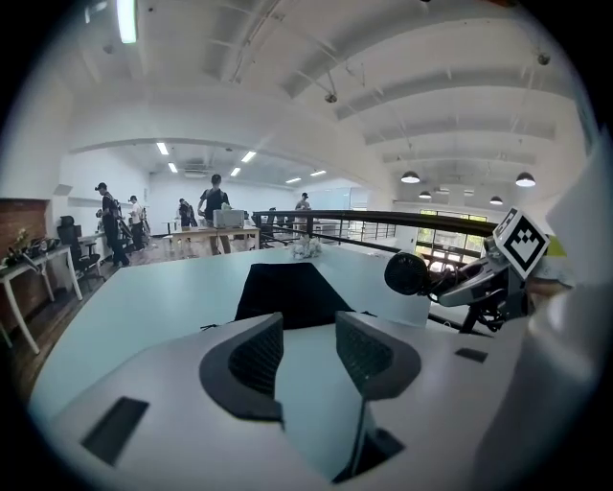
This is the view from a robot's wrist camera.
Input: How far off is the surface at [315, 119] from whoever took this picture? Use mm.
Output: Depth: 2817 mm.
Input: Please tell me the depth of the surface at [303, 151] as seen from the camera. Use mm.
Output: It's roughly 2806 mm from the lens.
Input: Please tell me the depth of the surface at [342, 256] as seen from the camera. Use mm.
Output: Estimated at 758 mm.
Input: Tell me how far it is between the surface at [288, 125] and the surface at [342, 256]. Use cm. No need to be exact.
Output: About 309 cm.
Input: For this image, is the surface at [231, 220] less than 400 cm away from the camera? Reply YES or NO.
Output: YES
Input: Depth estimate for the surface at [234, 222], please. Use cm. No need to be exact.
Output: About 196 cm from the camera.
